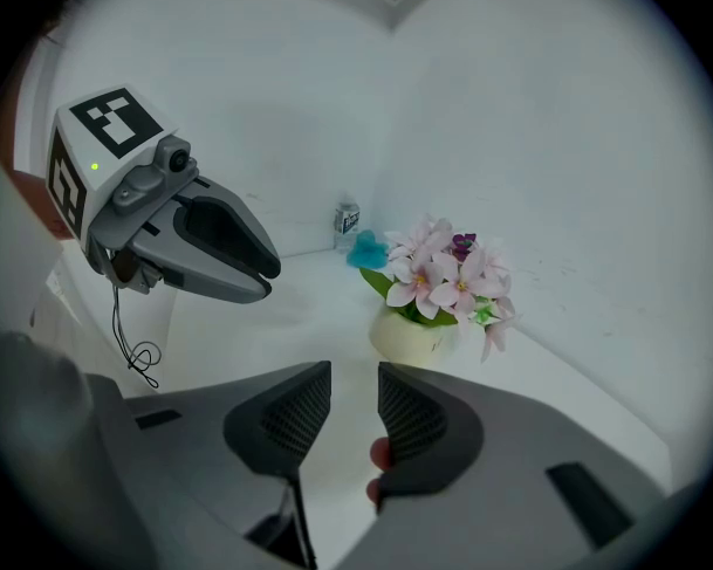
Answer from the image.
[INFO] the flowers @ x=444, y=275 distance to camera: 149 mm
[INFO] the spot at x=406, y=146 distance from viewpoint: 401 mm
[INFO] the spot at x=478, y=143 to the flowers @ x=444, y=275 straight line: 373 mm
[INFO] the spot at x=239, y=356 camera range: 222 mm
[INFO] the spot at x=431, y=139 depth from viewpoint: 346 mm
